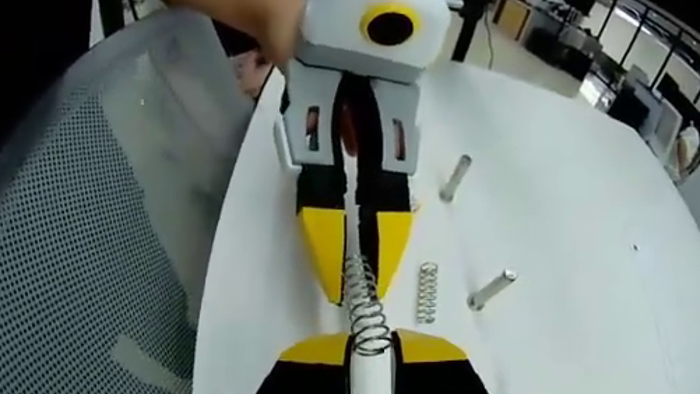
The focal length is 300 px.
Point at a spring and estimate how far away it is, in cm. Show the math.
Position in the image: (358, 271)
Opposite edges: (346, 309), (380, 302)
Size in pixels = √((380 − 346)² + (309 − 302)²) = 35 px
True size ≈ 1.7 cm
Distance = focal length × true size ÷ size in pixels = 300 × 1.7 ÷ 35 = 14.6 cm
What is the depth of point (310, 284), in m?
0.226
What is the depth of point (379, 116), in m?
0.161
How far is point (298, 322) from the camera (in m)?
0.205
